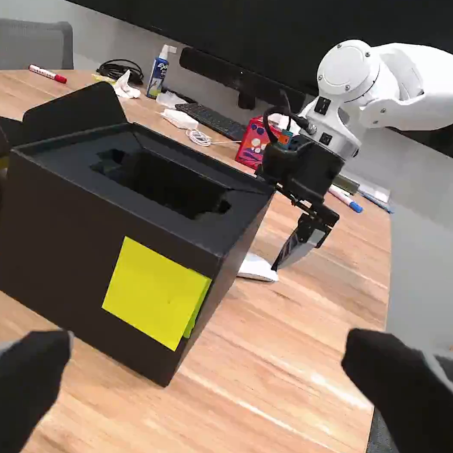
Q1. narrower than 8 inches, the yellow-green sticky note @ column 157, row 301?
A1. yes

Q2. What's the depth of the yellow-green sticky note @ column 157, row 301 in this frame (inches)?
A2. Maybe 13.8 inches.

